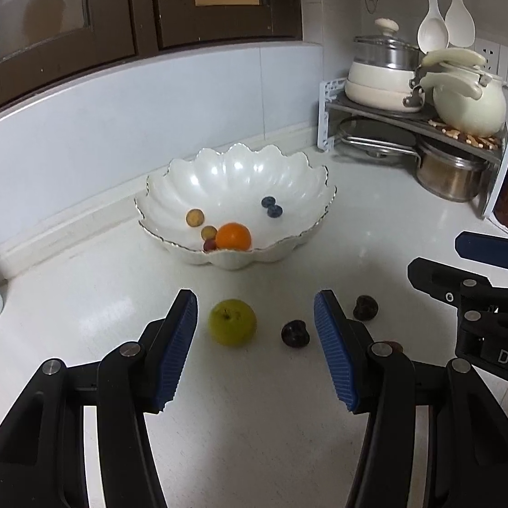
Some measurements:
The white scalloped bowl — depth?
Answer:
50.0 centimetres or so.
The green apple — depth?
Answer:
25.3 centimetres or so.
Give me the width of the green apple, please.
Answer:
About 4.6 centimetres.
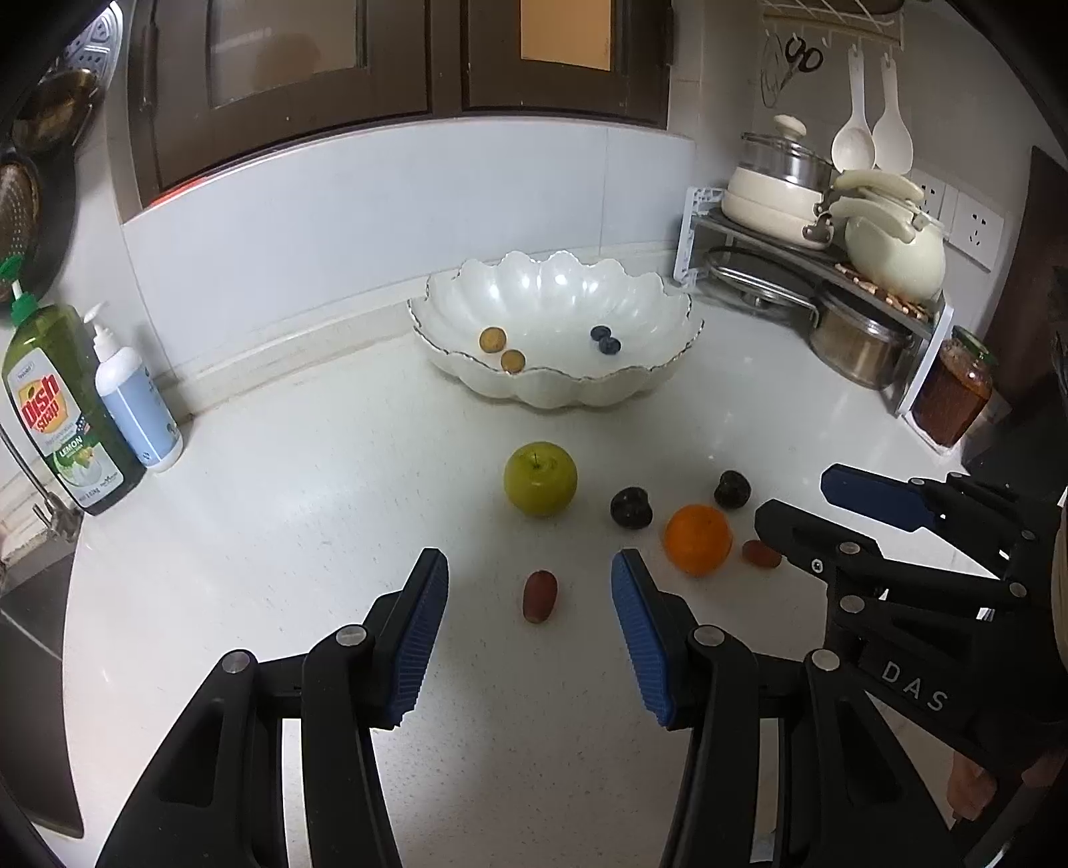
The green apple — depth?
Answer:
25.7 centimetres or so.
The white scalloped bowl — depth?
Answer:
48.1 centimetres or so.
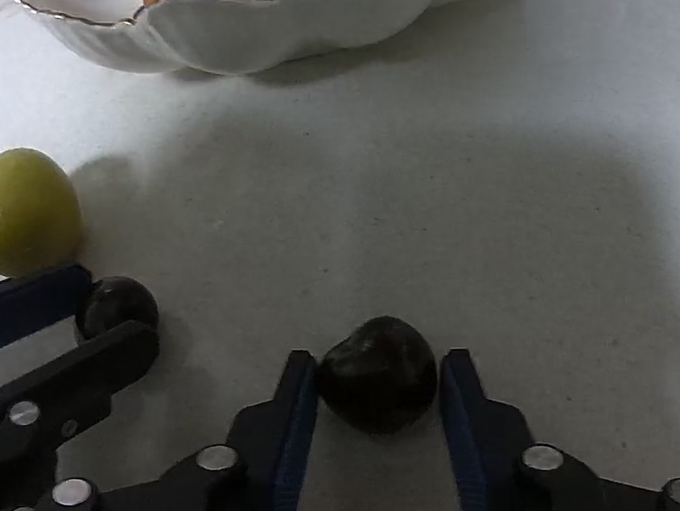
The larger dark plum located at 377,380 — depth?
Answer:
11.1 centimetres or so.
